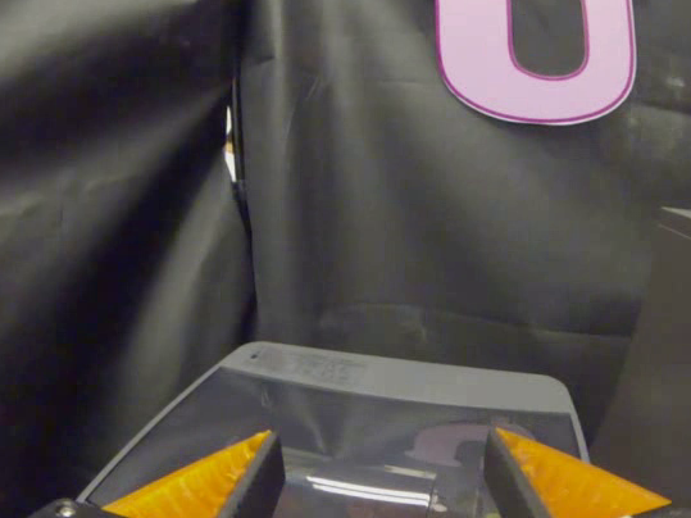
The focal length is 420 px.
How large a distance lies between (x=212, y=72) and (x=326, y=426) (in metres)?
0.497

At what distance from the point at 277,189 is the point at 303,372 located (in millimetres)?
265

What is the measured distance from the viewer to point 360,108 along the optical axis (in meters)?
0.517

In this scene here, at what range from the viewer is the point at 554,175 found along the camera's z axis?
0.465 m

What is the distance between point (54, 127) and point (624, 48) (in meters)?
0.659

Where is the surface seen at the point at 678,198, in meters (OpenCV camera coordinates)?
(0.429, -0.096, 0.416)

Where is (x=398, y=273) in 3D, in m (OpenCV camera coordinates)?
(0.069, 0.022, 0.553)

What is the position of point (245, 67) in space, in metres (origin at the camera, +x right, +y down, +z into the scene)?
(-0.144, -0.299, 0.511)

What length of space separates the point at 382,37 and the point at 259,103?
19.0 centimetres

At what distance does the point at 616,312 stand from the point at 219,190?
0.566 meters

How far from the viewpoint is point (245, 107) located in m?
0.519

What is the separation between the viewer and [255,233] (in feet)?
1.849

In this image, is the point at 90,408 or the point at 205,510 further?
the point at 90,408

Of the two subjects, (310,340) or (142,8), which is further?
(310,340)

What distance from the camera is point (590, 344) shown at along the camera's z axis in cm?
49.8

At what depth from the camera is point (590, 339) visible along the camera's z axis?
1.629 ft

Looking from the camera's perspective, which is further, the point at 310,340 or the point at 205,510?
the point at 310,340

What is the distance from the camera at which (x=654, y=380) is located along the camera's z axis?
259 mm

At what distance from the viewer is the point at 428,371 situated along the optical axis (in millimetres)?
413

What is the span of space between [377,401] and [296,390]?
0.264 feet

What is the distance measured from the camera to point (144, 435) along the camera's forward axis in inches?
12.56
